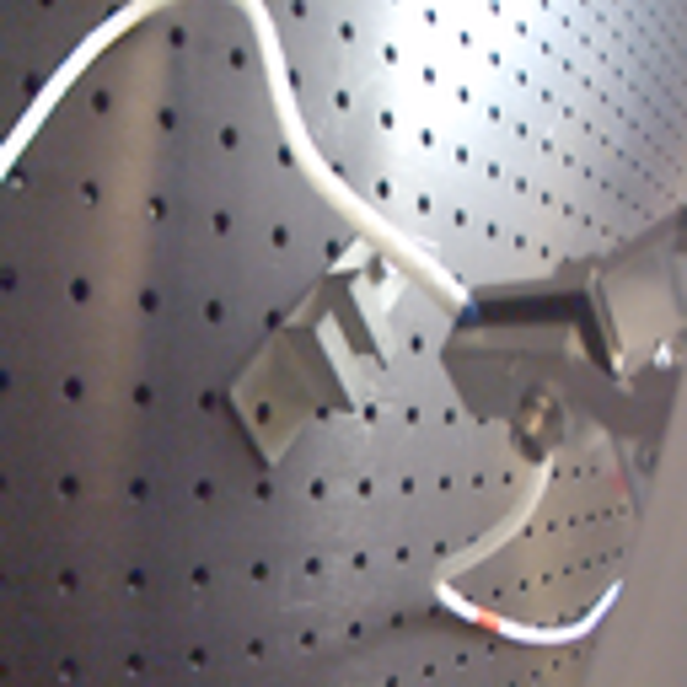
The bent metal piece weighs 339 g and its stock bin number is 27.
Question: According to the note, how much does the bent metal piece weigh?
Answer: 339 g

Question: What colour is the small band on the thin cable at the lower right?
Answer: The band is orange-red.

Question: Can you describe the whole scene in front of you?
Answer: I see a grey metal surface covered in rows of small holes, with an angular bent metal piece resting on it. On the right is some grey hardware with pale cables attached, and light is reflecting brightly off the surface near the top.

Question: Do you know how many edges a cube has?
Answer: A cube has twelve edges.

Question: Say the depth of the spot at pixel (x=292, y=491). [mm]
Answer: The image puts the spot at pixel (x=292, y=491) at a depth of 221 mm.

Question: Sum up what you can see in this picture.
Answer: It shows a bent metal piece on a perforated metal surface, beside grey hardware with pale cables.

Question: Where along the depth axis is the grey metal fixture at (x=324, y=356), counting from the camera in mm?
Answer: From the lens, the grey metal fixture at (x=324, y=356) is about 198 mm away.

